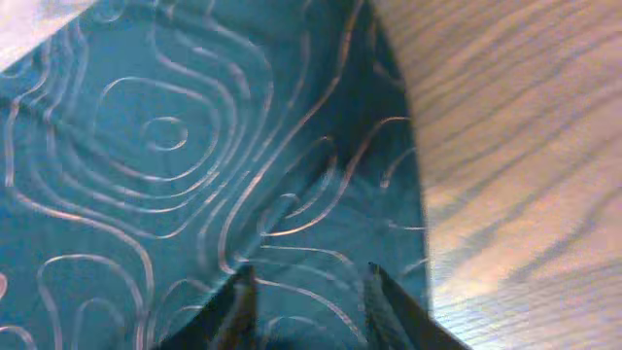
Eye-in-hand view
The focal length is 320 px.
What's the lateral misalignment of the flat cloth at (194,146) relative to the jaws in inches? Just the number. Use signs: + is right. -2.7
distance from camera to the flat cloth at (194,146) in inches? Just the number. 7.3
